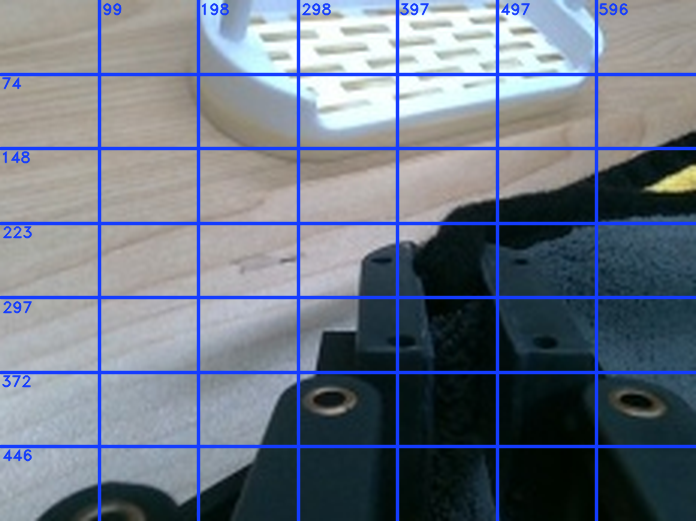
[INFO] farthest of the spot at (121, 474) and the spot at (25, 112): the spot at (25, 112)
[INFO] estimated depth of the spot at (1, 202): 17 centimetres
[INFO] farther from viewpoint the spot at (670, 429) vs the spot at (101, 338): the spot at (101, 338)
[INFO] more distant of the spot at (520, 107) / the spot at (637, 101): the spot at (637, 101)
